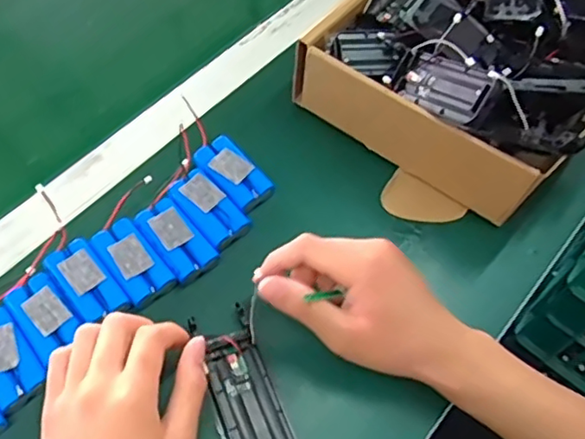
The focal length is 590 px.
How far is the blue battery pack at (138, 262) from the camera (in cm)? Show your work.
Opposite edges: (106, 229), (153, 297)
Physical size ≈ 6.2 cm
Size in the image = √((153 - 106)² + (297 - 229)²) = 83 px
Depth = focal length · physical size / size in the image = 590 · 6.2 / 83 = 44.1 cm
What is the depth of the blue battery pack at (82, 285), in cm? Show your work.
Opposite edges: (75, 240), (123, 310)
Physical size ≈ 6.2 cm
Size in the image = √((123 - 75)² + (310 - 240)²) = 85 px
Depth = focal length · physical size / size in the image = 590 · 6.2 / 85 = 43.0 cm
